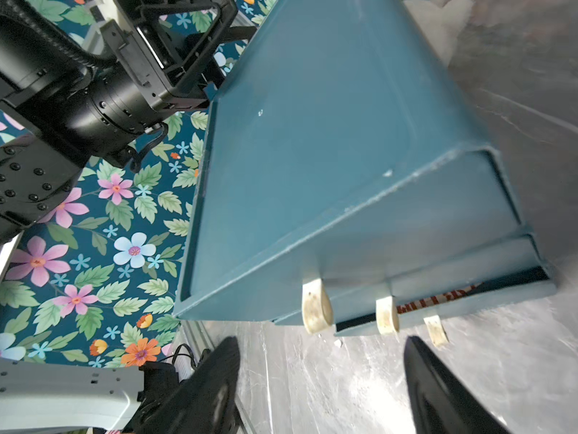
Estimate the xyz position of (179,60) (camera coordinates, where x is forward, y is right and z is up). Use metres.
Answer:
(0.198, -0.085, 0.116)

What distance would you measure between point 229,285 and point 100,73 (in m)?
0.234

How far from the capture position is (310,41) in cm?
13.2

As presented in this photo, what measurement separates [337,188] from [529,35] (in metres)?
0.347

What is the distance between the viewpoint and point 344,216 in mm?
71

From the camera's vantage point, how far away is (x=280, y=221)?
0.343ft

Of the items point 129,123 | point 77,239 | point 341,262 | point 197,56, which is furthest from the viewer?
point 77,239

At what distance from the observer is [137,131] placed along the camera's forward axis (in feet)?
0.826

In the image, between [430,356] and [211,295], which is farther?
[211,295]

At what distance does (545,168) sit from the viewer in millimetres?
203

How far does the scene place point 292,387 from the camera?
363 millimetres

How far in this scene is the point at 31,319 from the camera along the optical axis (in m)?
0.619

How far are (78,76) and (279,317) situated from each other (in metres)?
0.259

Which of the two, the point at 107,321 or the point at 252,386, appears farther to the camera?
the point at 107,321

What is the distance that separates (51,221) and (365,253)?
76.2 centimetres

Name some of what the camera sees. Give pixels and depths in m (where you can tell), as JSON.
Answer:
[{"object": "lowest drawer", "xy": [482, 301]}, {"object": "postcards", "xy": [441, 297], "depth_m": 0.166}, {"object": "cabinet", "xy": [313, 150], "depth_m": 0.101}]

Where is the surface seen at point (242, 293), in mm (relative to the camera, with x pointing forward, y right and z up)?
(122, -22, -35)

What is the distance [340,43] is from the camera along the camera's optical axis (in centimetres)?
10.7
